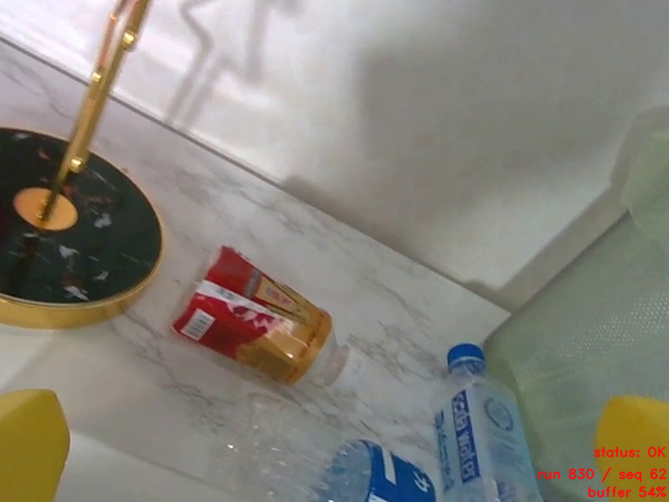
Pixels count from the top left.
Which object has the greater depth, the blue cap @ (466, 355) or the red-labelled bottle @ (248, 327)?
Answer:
the blue cap
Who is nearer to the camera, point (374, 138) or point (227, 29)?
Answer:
point (227, 29)
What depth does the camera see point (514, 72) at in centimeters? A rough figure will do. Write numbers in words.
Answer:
forty-nine centimetres
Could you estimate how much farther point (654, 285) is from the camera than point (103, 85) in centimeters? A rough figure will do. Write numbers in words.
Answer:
fifteen centimetres
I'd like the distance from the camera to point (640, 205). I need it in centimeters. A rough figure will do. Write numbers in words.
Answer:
forty-three centimetres
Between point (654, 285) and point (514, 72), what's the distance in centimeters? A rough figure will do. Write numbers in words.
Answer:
twenty-two centimetres
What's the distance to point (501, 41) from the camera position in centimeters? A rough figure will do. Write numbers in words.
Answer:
forty-seven centimetres
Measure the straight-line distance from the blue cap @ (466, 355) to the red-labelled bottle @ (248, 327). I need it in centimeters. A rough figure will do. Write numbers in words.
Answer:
twenty-two centimetres
